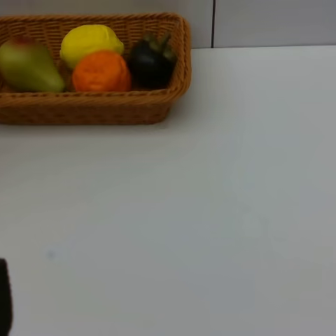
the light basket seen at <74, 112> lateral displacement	Left: 0.114 meters
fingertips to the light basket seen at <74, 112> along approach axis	0.411 meters
